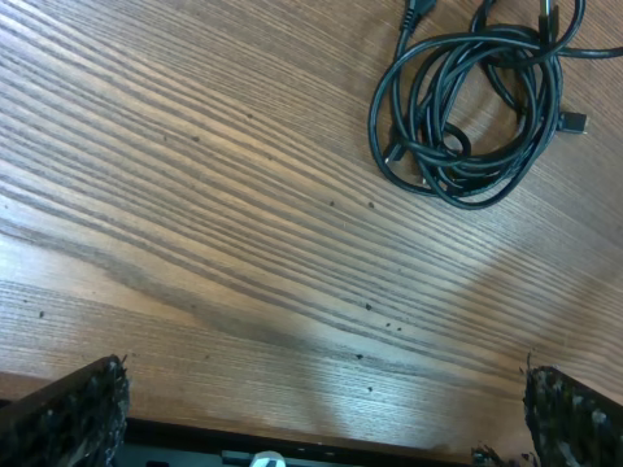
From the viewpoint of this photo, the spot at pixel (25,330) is 0.27m away.
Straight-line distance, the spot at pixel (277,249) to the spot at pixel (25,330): 0.16m.
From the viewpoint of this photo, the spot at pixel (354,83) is 0.27m away.
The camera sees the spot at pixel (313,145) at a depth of 0.28m.
